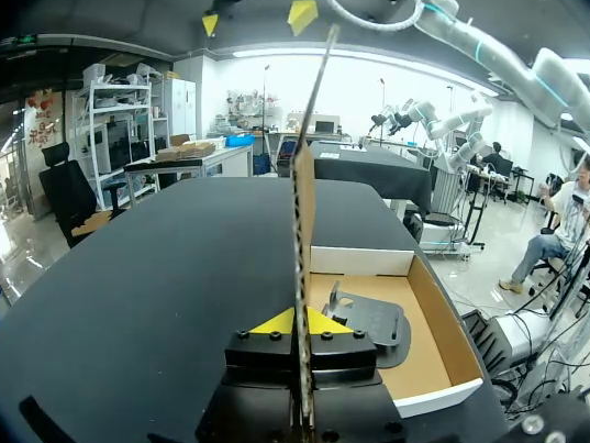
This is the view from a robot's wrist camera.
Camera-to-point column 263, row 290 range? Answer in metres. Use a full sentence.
The depth of point column 263, row 290 is 0.274 meters.
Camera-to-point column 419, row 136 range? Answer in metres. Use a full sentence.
The depth of point column 419, row 136 is 3.625 meters.
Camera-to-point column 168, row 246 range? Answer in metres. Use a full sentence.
The depth of point column 168, row 246 is 0.361 meters.
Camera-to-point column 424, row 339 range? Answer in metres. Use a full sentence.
The depth of point column 424, row 339 is 0.192 meters.
